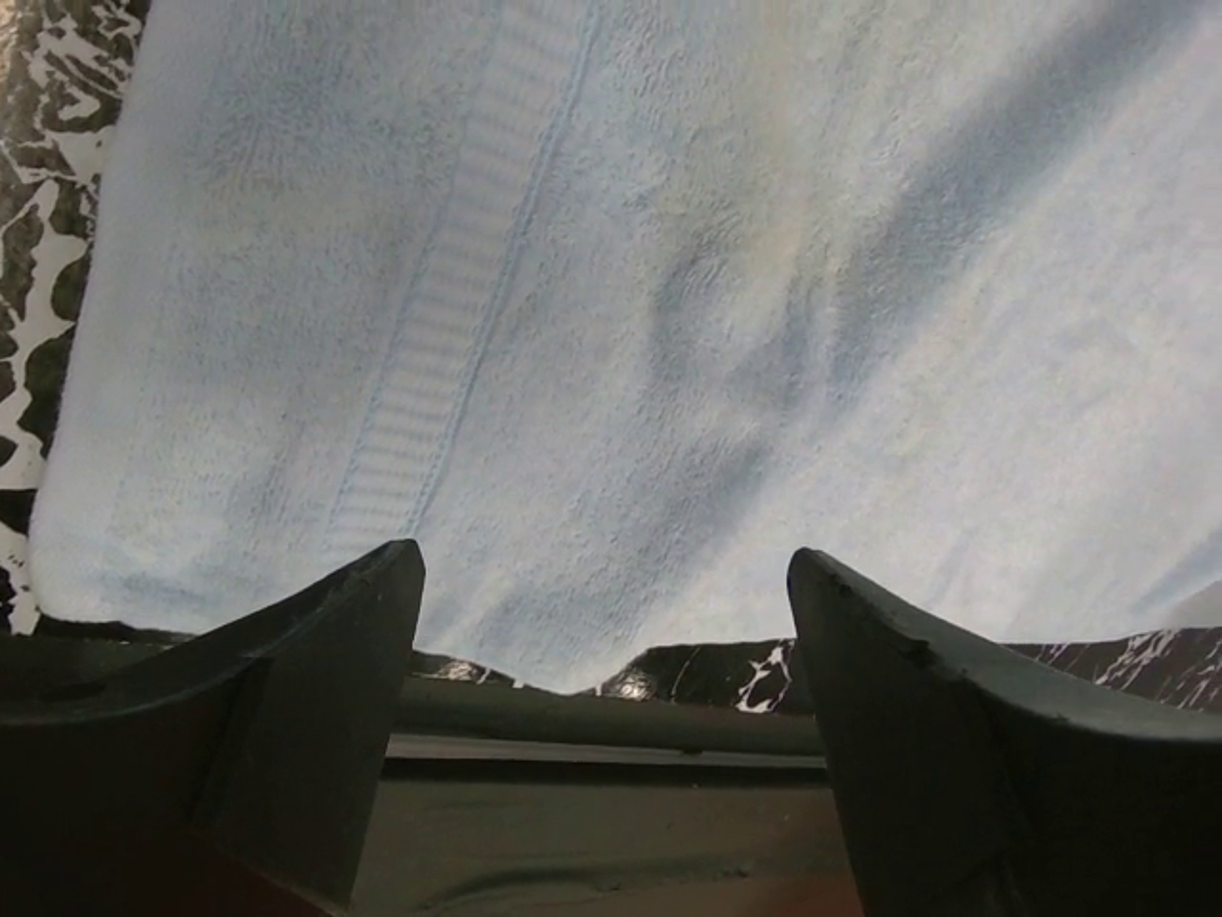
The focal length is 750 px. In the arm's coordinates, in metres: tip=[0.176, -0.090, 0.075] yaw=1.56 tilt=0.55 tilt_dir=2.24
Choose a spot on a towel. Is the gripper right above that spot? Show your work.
Towel: at (613, 300)
Going straight down, the gripper lands at: (499, 421)
Gap right in the picture ≈ 0.034 m
Gap up in the picture ≈ 0.029 m
Picture right, in the arm's axes = (cos(yaw), sin(yaw)) = (cos(1.56), sin(1.56)) = (0.011, 1.000)
Picture up, in the arm's axes = (-sin(yaw), cos(yaw)) = (-1.000, 0.011)
Move = gap right · picture right + gap up · picture up = 0.034 · (0.011, 1.000) + 0.029 · (-1.000, 0.011) = (-0.029, 0.034) m
Goal = tip + move = (0.176, -0.090) + (-0.029, 0.034) = (0.147, -0.056) m
Distance to move = √((-0.029)² + 0.034²) = 0.045 m
Lined up (within 0.02 m)? 0.045 ≥ 0.02, so no
